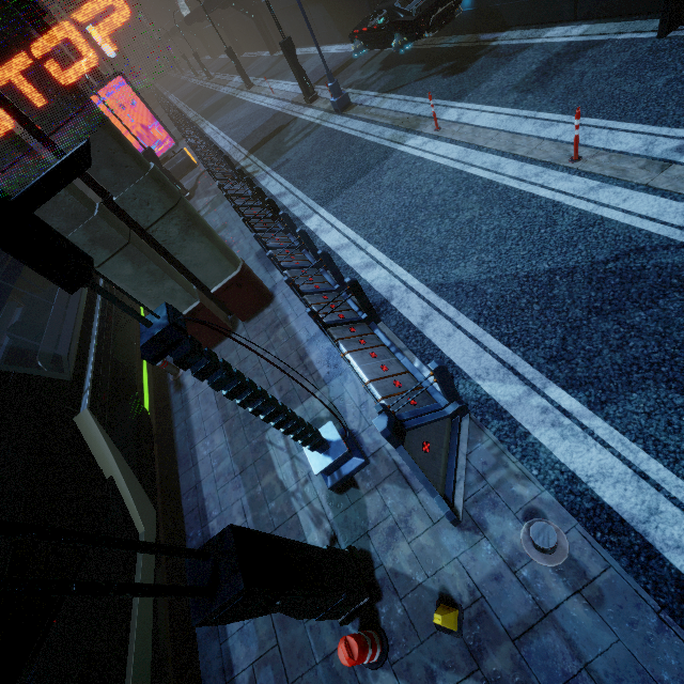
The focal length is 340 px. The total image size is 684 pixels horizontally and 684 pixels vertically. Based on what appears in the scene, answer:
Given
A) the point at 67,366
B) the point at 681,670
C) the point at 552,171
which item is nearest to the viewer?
the point at 681,670

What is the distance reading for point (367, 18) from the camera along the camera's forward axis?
46.0 feet

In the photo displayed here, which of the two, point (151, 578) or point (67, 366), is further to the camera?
point (67, 366)

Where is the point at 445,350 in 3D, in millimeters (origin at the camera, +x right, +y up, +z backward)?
(1695, -132, -5621)

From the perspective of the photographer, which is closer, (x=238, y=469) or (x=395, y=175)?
(x=238, y=469)

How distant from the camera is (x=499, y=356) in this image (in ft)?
16.9

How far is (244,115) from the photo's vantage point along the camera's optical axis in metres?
20.9

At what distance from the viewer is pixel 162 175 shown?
6223 mm

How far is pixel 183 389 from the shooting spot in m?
8.19

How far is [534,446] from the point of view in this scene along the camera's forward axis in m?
4.29

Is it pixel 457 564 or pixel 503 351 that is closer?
pixel 457 564

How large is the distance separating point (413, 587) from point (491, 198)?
7.05 m

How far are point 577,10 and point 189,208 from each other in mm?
11780

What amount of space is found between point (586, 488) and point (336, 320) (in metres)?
4.19

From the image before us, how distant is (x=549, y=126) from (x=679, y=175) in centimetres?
310

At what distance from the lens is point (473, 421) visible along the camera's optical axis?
4.78 meters

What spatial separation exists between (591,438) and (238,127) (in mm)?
22735

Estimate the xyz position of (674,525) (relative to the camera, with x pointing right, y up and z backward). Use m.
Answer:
(3.29, -1.81, -3.38)

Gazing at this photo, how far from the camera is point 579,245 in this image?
5.60 m

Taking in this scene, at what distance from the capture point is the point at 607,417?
13.5ft

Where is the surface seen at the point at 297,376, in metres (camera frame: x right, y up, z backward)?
(-0.88, -0.69, -6.76)

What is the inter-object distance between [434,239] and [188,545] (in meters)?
7.31

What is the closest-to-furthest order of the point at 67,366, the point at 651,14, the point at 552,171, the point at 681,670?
the point at 681,670, the point at 67,366, the point at 552,171, the point at 651,14
